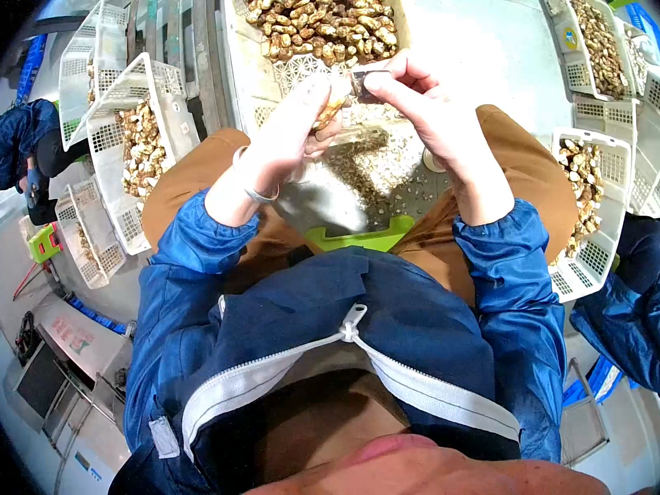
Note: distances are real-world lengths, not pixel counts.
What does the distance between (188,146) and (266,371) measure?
0.605 meters

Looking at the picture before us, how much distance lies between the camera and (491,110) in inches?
15.81

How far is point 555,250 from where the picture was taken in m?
0.237

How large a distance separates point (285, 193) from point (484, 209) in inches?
27.88

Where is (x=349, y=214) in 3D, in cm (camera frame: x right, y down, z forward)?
(6.3, -10.8, 82.5)

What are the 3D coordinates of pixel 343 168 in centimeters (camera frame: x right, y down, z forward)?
(3.8, -24.2, 75.0)

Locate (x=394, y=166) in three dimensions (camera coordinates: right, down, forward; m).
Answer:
(0.191, -0.244, 0.721)

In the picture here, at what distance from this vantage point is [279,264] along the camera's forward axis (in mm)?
382

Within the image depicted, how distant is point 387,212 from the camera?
0.800 metres

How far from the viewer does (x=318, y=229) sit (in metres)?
0.850

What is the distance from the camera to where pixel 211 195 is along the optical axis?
251mm

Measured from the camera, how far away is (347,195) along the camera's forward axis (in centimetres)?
79.7

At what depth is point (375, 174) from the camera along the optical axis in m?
0.744

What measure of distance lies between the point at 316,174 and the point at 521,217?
659mm

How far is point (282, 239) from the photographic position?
46.3cm
